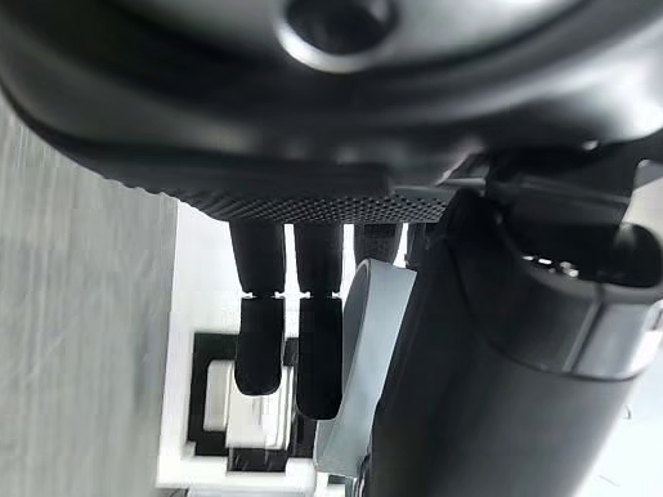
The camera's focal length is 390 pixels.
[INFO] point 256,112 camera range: 55 millimeters
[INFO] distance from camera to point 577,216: 57 millimeters
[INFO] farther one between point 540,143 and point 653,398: point 653,398
